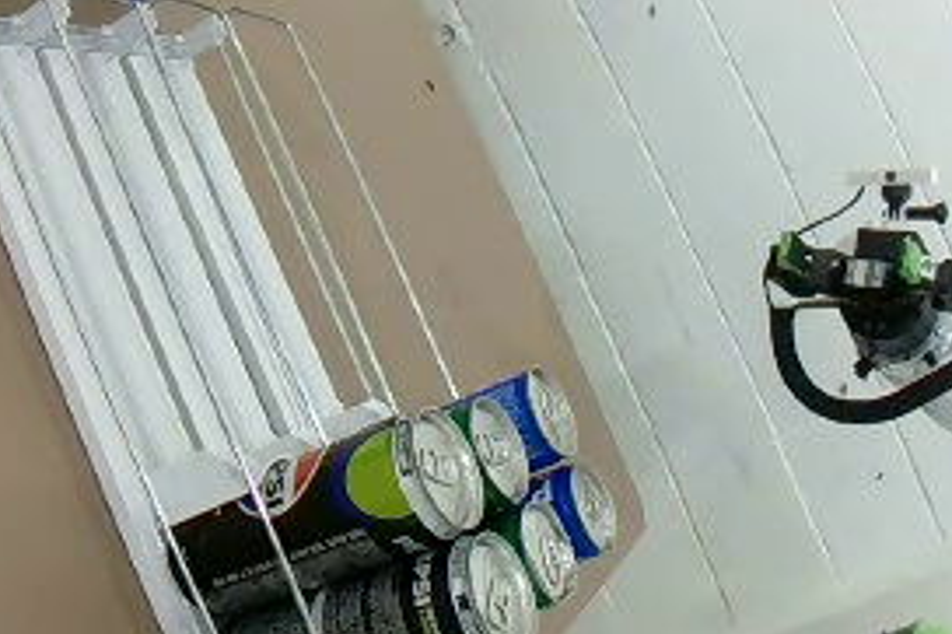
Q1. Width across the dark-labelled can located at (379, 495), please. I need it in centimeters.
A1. Just about 5.2 centimeters.

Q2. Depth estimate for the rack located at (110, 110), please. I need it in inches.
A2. That's 26.5 inches.

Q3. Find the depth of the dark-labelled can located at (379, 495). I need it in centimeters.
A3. Roughly 49.3 centimeters.

